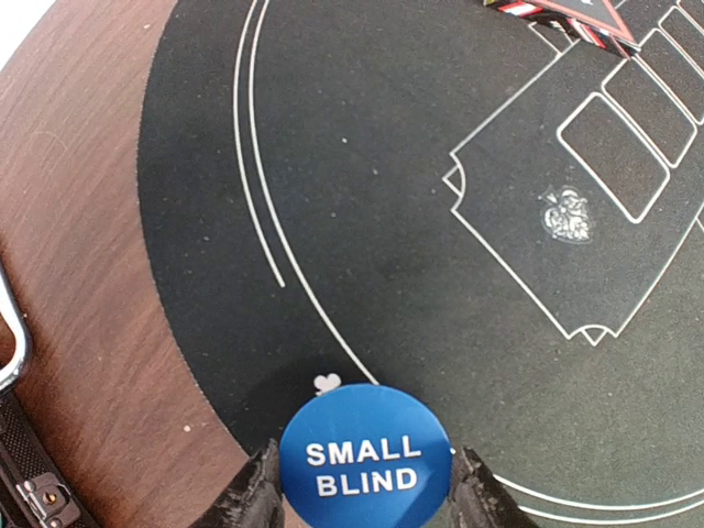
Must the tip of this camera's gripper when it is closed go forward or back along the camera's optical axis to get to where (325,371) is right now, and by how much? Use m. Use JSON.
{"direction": "forward", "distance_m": 0.023}

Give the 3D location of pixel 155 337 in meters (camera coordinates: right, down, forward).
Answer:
(-0.078, 0.023, 0.124)

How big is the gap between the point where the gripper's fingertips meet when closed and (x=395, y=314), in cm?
4.7

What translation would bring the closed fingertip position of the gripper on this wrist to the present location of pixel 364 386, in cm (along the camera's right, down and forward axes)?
(0.0, -2.4, 0.1)

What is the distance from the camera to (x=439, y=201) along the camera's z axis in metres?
0.117

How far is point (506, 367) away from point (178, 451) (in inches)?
4.86

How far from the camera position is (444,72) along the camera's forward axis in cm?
12.0

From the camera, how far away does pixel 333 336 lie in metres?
0.116

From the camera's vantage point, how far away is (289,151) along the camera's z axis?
0.122m

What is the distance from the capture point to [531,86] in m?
0.117

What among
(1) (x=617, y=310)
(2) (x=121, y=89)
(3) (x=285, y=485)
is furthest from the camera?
(2) (x=121, y=89)

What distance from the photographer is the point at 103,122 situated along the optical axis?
0.134 m

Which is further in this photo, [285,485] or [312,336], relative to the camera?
[312,336]

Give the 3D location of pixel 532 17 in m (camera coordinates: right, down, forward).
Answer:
(0.071, -0.107, 0.117)

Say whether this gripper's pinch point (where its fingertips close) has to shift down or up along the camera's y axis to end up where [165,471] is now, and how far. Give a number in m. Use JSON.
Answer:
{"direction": "down", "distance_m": 0.025}

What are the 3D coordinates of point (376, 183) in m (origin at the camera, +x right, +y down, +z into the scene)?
(0.005, -0.030, 0.119)

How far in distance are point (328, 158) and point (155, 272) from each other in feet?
0.249

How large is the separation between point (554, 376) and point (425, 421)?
0.051 metres

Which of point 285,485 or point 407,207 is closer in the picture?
point 285,485

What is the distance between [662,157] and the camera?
4.35 inches

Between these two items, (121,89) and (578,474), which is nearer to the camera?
(578,474)

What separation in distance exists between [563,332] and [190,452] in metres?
0.141

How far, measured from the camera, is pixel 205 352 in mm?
119

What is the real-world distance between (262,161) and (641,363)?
0.511 ft

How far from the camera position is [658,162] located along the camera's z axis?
111 millimetres

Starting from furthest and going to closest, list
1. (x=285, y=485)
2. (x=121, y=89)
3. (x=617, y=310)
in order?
(x=121, y=89) > (x=617, y=310) > (x=285, y=485)

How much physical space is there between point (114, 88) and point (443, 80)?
0.150 meters
